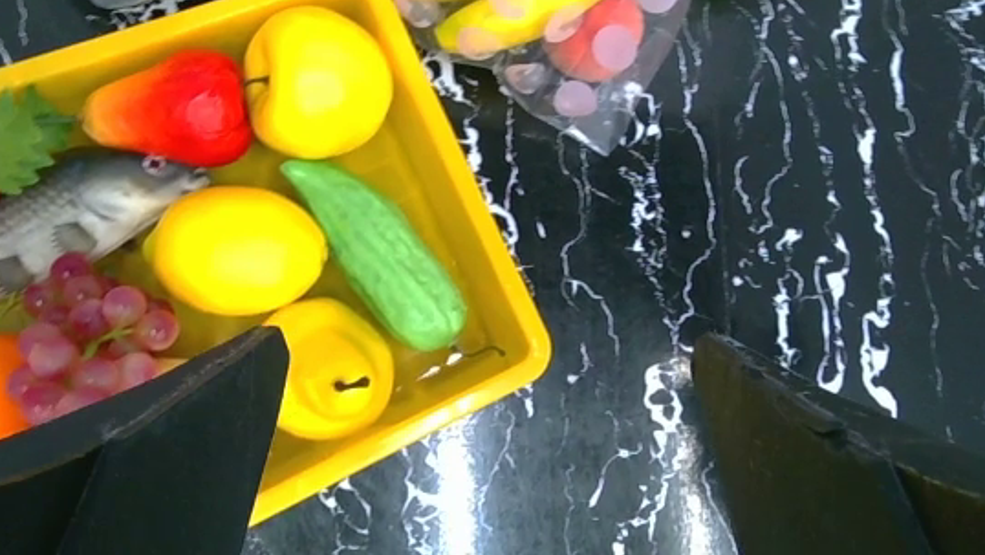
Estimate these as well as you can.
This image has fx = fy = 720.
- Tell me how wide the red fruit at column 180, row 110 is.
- 4.9cm.
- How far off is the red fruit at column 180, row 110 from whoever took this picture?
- 34.9cm.
